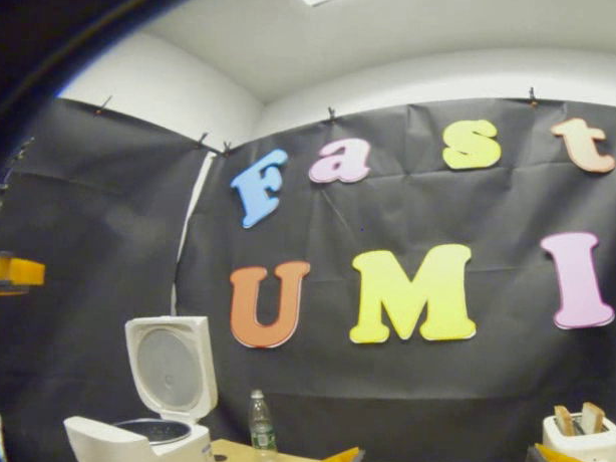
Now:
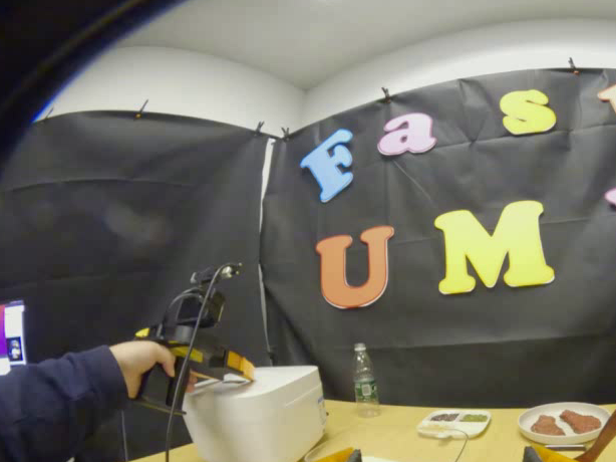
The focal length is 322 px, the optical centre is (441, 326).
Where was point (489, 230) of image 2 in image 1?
[409, 275]
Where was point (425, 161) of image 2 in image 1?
[354, 192]
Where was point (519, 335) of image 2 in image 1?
[430, 393]
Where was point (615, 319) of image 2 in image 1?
[539, 381]
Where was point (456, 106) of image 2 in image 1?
[399, 134]
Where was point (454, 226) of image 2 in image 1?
[373, 268]
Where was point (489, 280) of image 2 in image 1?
[404, 331]
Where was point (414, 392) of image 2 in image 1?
[316, 445]
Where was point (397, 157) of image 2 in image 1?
[326, 185]
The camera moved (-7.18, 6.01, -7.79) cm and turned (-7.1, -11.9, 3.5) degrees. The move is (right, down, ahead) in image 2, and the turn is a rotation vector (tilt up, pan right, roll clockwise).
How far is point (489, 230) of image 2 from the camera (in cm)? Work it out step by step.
In image 1: (409, 275)
Lens distortion: too large to triangulate
Estimated depth ≈ 96.0 cm
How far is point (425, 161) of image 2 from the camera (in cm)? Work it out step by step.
In image 1: (354, 192)
Lens distortion: too large to triangulate
Estimated depth ≈ 102.5 cm
